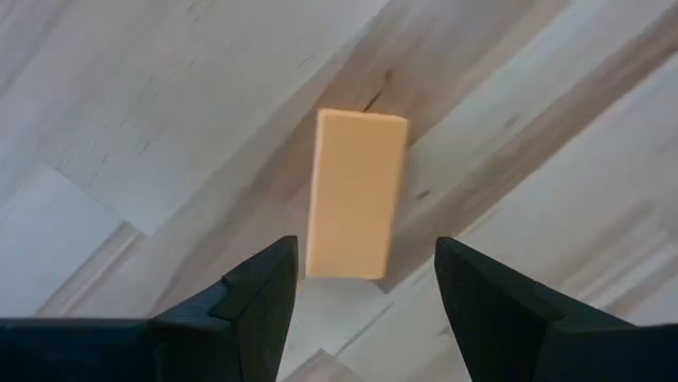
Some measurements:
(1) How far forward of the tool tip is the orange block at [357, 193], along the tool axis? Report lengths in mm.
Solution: 15
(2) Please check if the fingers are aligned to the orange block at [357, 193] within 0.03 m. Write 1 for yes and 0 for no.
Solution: 1
